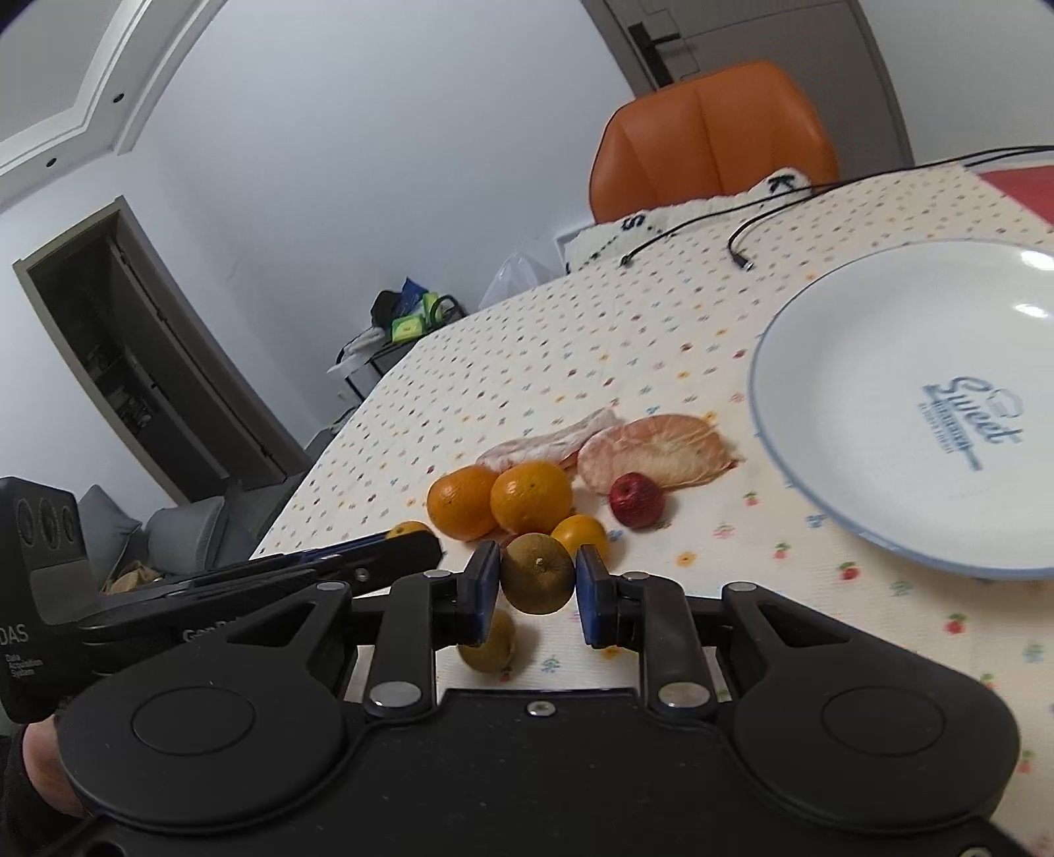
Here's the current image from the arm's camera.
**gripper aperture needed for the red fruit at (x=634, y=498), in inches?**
1.0 in.

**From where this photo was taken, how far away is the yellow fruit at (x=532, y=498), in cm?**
22.1 cm.

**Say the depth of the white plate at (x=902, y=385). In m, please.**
0.181 m.

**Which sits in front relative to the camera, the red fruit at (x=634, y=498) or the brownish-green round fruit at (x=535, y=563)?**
The brownish-green round fruit.

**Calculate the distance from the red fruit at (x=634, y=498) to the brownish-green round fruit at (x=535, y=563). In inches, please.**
3.6 in.

